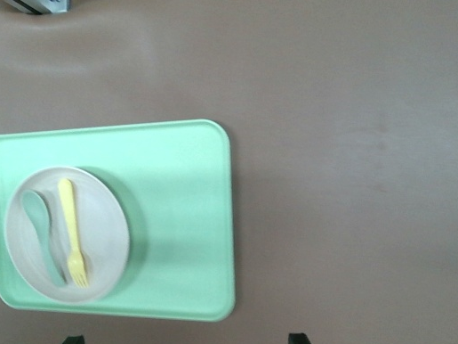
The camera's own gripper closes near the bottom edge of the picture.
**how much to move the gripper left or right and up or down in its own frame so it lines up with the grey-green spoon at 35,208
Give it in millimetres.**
236 millimetres to the left, then 31 millimetres up

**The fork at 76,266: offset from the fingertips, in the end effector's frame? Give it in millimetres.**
178 millimetres to the left, then 53 millimetres down, then 327 millimetres forward

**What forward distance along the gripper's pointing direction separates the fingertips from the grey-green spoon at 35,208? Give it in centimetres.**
33.2 centimetres

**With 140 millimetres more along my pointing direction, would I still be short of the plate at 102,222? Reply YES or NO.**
YES

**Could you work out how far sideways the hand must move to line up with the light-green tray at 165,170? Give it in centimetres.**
4.6 centimetres to the left

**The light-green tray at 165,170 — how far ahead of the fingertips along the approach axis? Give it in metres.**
0.308 metres

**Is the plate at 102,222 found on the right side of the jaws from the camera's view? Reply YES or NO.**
NO

